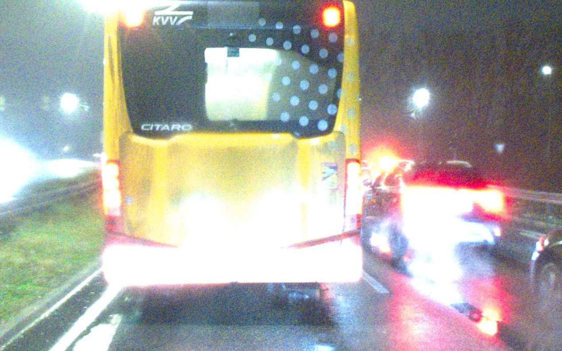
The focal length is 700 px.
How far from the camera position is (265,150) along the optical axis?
651 centimetres

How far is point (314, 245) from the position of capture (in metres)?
6.58

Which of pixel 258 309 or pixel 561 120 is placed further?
pixel 561 120

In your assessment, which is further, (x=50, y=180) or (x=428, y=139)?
(x=50, y=180)

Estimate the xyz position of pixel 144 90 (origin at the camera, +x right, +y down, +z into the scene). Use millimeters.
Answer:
(-1268, -747, 6448)

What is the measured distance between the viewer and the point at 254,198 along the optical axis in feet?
21.4

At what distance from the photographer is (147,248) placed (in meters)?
6.46

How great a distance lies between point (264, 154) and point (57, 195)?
10.6 m

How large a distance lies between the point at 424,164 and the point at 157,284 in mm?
6169

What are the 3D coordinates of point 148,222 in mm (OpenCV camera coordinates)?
(-1221, 412, 6448)

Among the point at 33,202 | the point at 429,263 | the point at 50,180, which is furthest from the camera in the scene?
the point at 50,180

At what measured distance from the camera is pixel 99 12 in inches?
248

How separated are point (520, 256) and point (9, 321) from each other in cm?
786

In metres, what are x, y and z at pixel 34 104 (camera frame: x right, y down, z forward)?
(-21.43, -5.88, 60.18)

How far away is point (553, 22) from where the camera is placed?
45.4 meters

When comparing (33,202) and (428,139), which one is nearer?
(428,139)

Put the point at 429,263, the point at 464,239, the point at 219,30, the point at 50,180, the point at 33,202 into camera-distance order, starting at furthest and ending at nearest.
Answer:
1. the point at 50,180
2. the point at 33,202
3. the point at 464,239
4. the point at 429,263
5. the point at 219,30

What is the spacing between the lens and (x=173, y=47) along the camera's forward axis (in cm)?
643

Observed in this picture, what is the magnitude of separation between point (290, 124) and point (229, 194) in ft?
2.78

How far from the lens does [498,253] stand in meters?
11.4

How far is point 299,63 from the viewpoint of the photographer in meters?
6.54

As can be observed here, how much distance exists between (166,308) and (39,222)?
7.72 m

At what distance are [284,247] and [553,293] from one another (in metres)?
2.59
